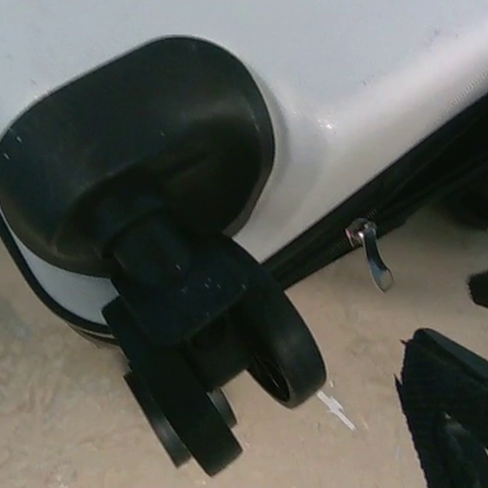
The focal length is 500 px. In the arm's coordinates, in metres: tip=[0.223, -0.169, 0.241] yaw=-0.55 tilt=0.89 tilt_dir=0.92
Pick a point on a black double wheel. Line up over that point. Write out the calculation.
Black double wheel: at (211, 372)
Spot straight below the gripper: (162, 371)
Error right in the image ~ 0.015 m
Error up in the image ~ 0.000 m
Image right, in the arm's axes = (cos(yaw), sin(yaw)) = (cos(-0.55), sin(-0.55)) = (0.853, -0.523)
Image up, in the arm's axes = (-sin(yaw), cos(yaw)) = (0.523, 0.853)
Move = error right * image right + error up * image up = 0.015 * (0.853, -0.523) + 0.000 * (0.523, 0.853) = (0.013, -0.008) m
Goal = tip + move = (0.223, -0.169) + (0.013, -0.008) = (0.236, -0.177) m
Length of the move = sqrt(0.013**2 + (-0.008)**2) = 0.015 m
Lined up already (within 0.02 m)? 0.015 < 0.02, so yes
